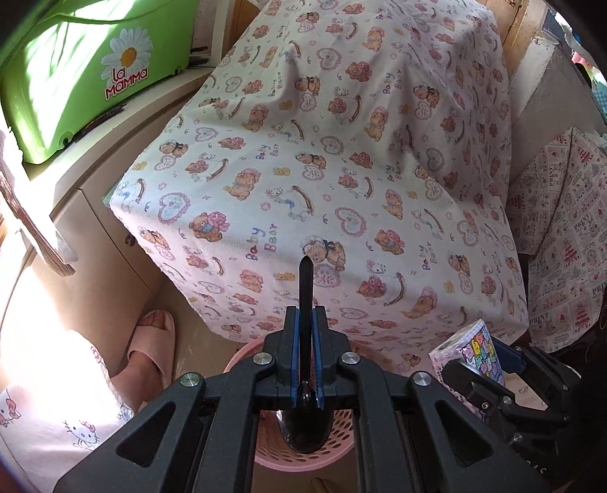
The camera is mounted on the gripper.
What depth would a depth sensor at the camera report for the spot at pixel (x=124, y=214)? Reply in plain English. It's roughly 7.0 in from the lens.
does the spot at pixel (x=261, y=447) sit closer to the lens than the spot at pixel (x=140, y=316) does yes
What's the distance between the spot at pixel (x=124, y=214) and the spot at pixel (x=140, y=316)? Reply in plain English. 15.5 in
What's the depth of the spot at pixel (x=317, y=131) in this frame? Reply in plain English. Maybe 11.4 in.
